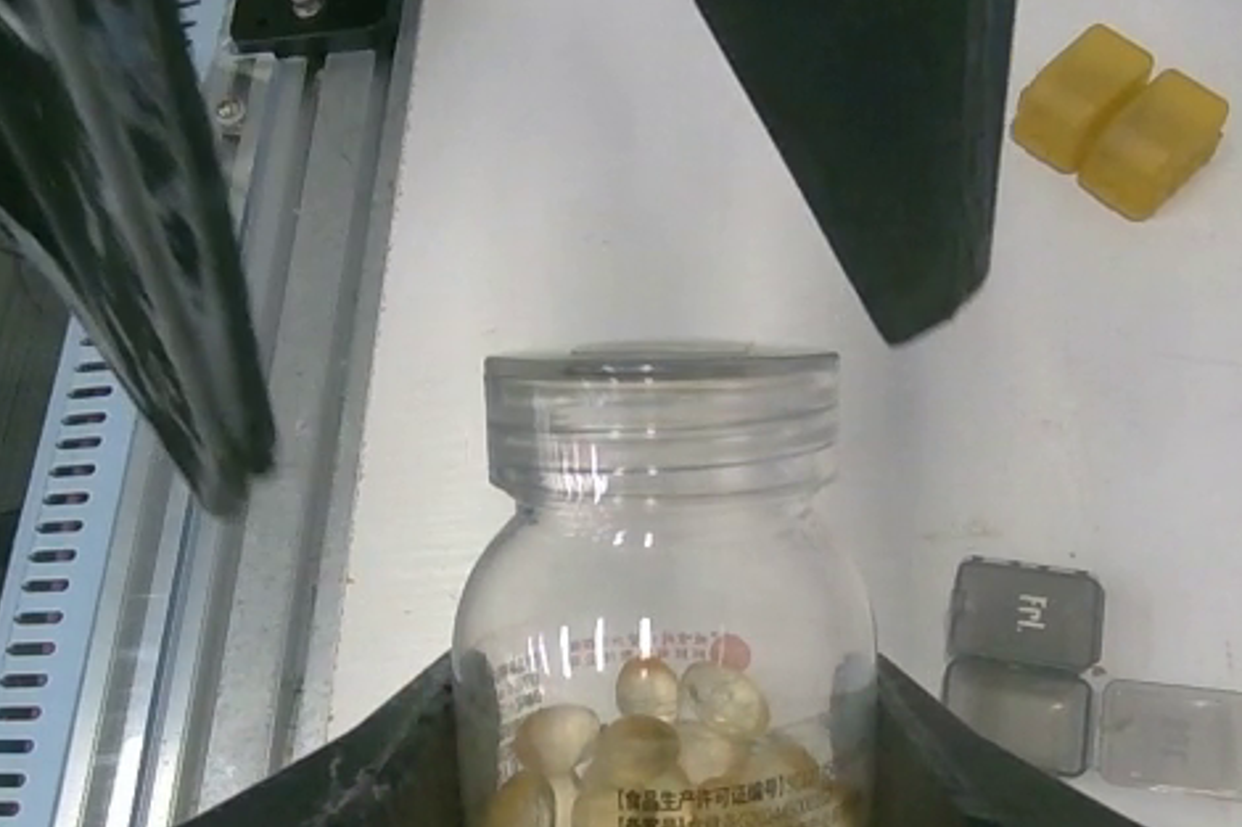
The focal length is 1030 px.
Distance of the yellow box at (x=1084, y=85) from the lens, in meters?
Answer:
0.333 m.
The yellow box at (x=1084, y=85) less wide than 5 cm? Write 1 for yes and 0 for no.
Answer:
1
